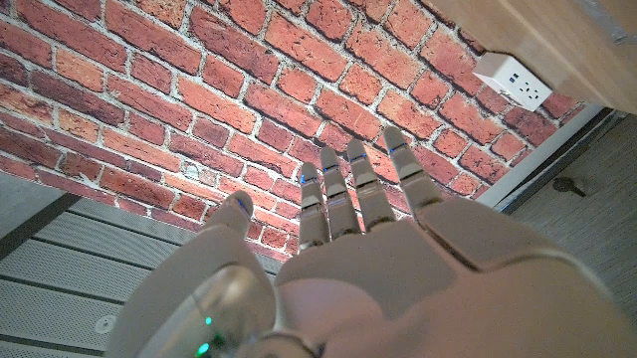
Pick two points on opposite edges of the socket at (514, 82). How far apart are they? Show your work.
Real size: about 15.0 cm
Edges: (483, 57), (541, 103)
Size in pixels = sqrt((541 - 483)^2 + (103 - 57)^2) = 74 px
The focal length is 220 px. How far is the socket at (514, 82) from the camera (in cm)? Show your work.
Distance from the camera = focal length * real size / size in pixels = 220 * 15.0 / 74 = 44.6 cm
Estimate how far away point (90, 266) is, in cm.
115.0
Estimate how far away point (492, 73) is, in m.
0.447
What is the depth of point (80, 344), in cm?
93.9
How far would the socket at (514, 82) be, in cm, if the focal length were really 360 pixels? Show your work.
Distance from the camera = focal length * real size / size in pixels = 360 * 15.0 / 74 = 73.0 cm
